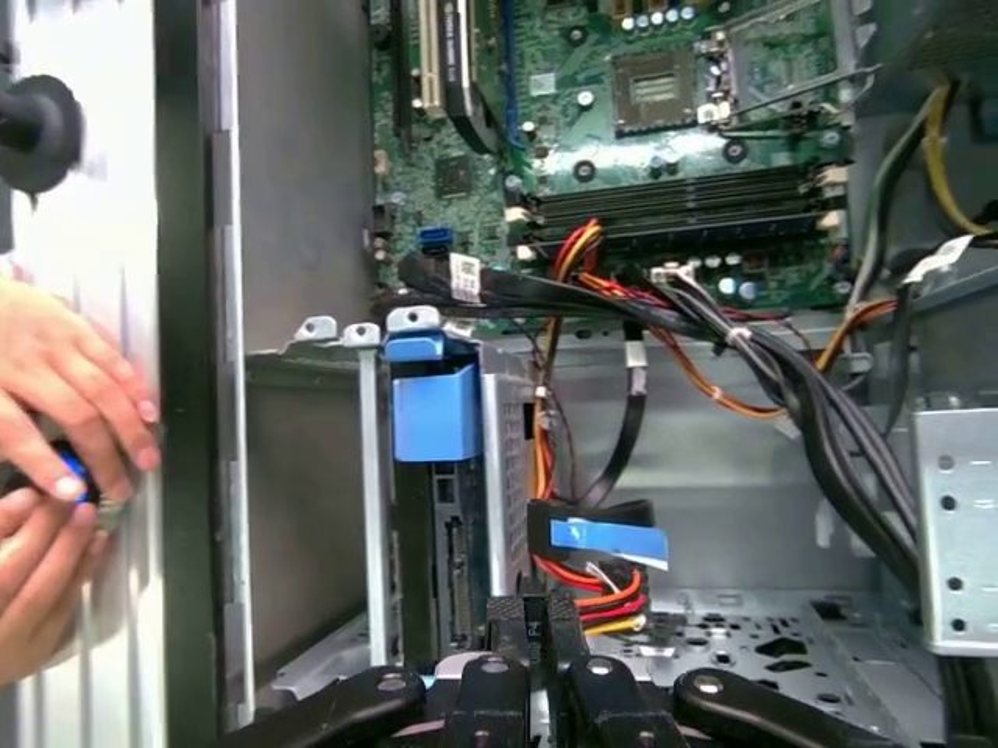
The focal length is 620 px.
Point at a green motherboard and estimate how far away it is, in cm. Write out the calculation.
Pixel: (680, 123)
Endpoints: (375, 154), (849, 154)
Apparent span = 849 - 375 = 474 px
Actual span ≈ 24.5 cm
Depth = focal length × actual span / apparent span = 620 × 24.5 / 474 = 32.0 cm
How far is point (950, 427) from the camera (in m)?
0.153
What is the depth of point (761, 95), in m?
0.300
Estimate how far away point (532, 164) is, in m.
0.331
